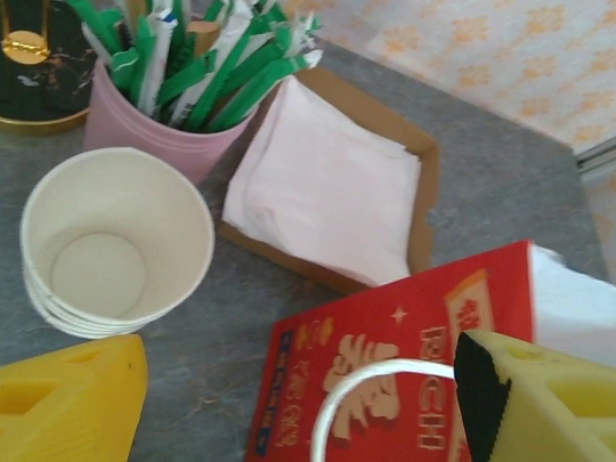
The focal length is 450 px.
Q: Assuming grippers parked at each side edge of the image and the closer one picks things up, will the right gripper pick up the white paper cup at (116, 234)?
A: no
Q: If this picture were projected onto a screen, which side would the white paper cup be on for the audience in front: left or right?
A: left
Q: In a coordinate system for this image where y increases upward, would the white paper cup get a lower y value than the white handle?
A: no
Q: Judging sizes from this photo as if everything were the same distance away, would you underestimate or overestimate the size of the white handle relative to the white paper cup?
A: overestimate
